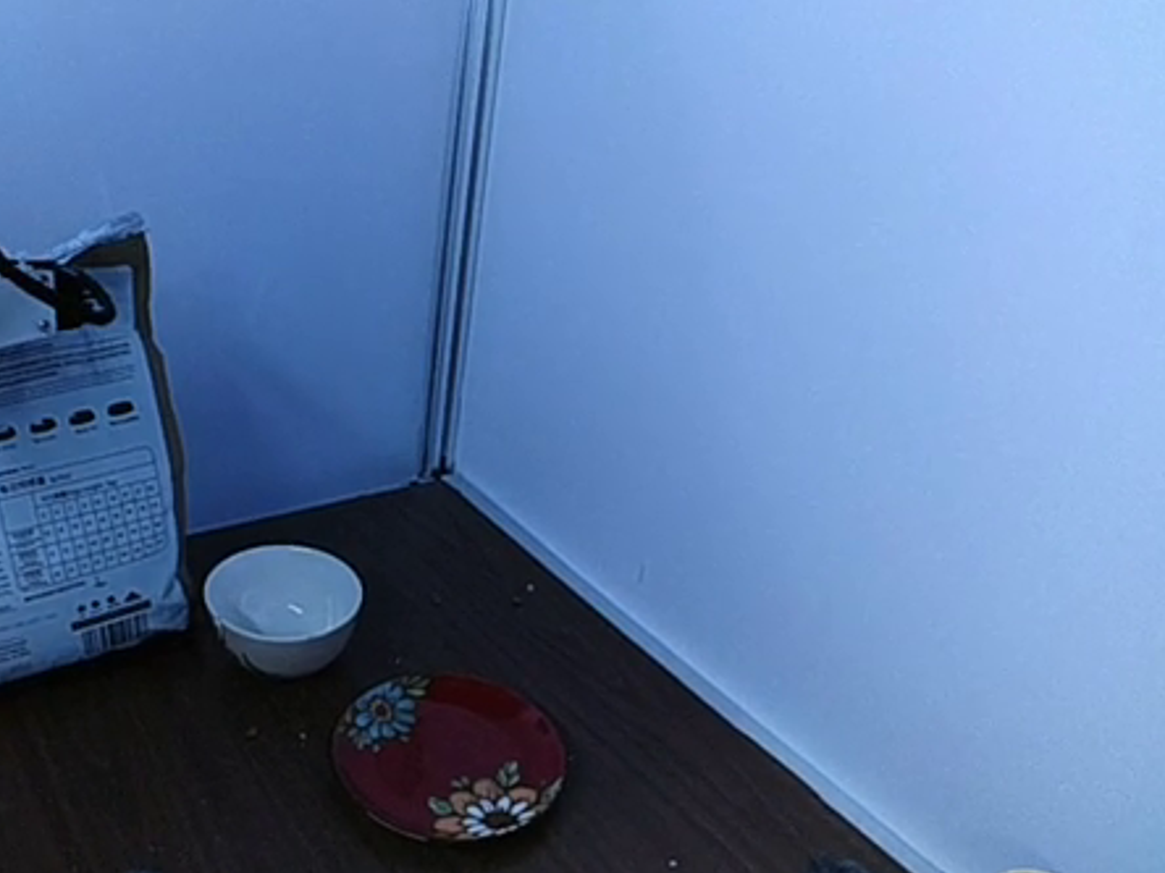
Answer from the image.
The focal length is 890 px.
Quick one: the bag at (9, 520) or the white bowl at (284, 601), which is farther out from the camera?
The white bowl.
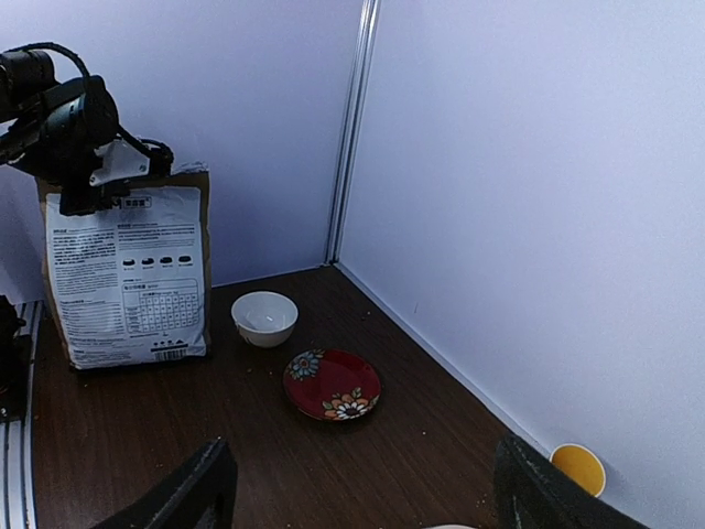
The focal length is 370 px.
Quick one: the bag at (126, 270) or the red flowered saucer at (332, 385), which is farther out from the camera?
The red flowered saucer.
